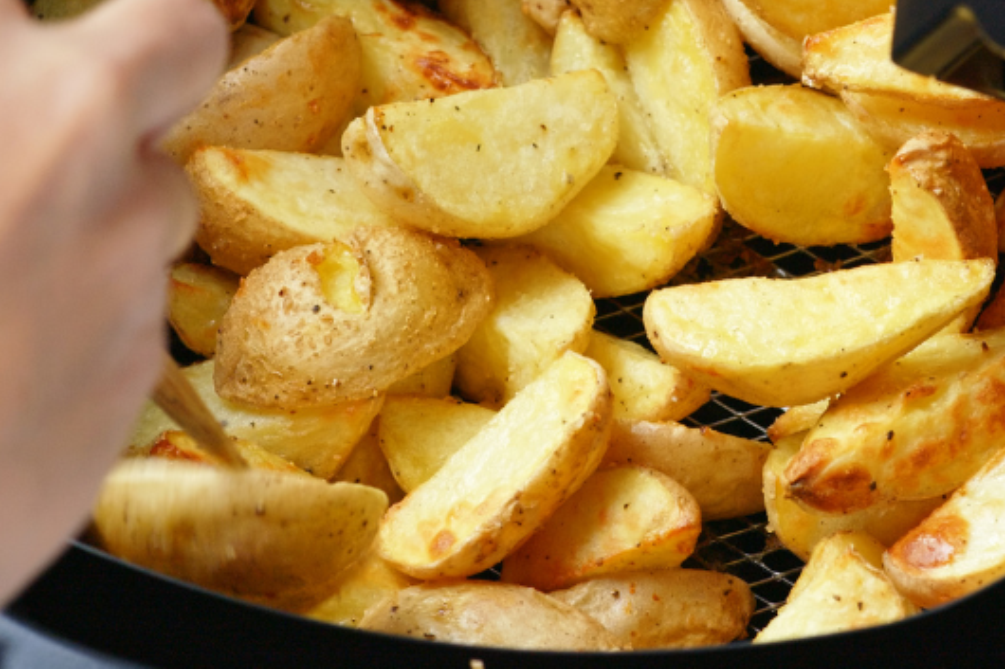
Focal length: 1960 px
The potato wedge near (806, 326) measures 23 millimetres across.
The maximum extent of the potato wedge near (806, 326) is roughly 66 millimetres.
